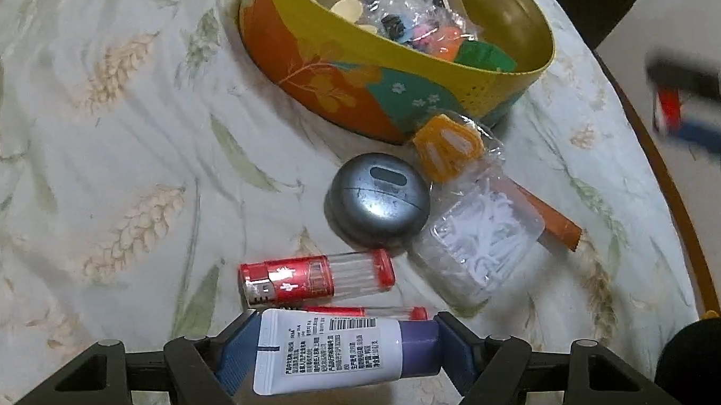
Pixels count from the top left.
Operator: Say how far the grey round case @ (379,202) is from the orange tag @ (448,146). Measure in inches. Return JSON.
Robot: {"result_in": 2.4}
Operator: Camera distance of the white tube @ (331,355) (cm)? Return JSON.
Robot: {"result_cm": 12.7}
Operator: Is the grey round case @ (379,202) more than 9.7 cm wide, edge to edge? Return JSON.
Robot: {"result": false}
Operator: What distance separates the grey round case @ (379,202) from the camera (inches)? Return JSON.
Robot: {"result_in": 9.5}
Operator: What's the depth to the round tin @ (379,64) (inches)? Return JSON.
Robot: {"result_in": 9.2}
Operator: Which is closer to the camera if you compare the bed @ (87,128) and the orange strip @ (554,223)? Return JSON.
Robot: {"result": "bed"}
